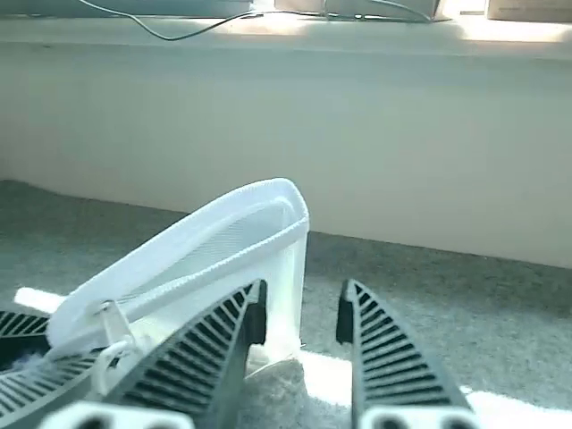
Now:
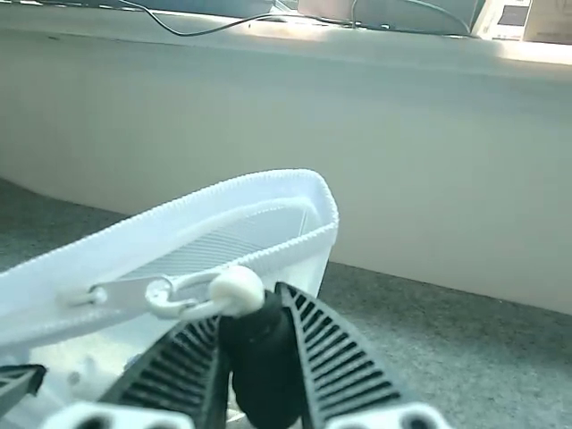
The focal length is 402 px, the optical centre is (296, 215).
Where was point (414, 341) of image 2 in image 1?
[406, 300]
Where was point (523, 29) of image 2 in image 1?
[486, 5]
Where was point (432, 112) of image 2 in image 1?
[408, 90]
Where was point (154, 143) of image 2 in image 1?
[154, 141]
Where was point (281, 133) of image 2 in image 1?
[272, 122]
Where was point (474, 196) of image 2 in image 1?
[453, 164]
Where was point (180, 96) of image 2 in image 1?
[174, 95]
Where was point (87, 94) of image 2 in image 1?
[86, 100]
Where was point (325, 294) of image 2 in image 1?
[326, 265]
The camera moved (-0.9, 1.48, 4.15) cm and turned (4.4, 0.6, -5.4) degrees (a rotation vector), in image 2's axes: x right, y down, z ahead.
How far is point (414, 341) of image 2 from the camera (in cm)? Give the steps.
Same point in image 1: (406, 300)
Lens distortion: small
Without the rotation = (406, 300) rotated by (-4.4, -0.6, 5.4) degrees = (394, 343)
Disparity in x = 394 - 414 = -20 px
Pixels from centre = 394 - 296 = 98 px
Depth = (focal length * move right - pixels from centre * move ahead) / disparity = (402 * (-0.9) - 98 * 4.15) / (-20) = (-361.8 - 406.7) / (-20) = -768.5 / (-20) = 38.4 cm
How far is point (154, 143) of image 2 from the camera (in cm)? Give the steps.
Same point in image 1: (154, 141)
Lens distortion: small
Without the rotation = (154, 141) rotated by (-4.4, -0.6, 5.4) degrees = (157, 159)
Disparity in y = 159 - 143 = 16 px
Pixels from centre = 159 - 215 = -56 px
Depth = (focal length * move down - pixels from centre * move ahead) / disparity = (402 * 1.48 - (-56) * 4.15) / 16 = (594.96 - (-232.4)) / 16 = 827.36 / 16 = 51.7 cm
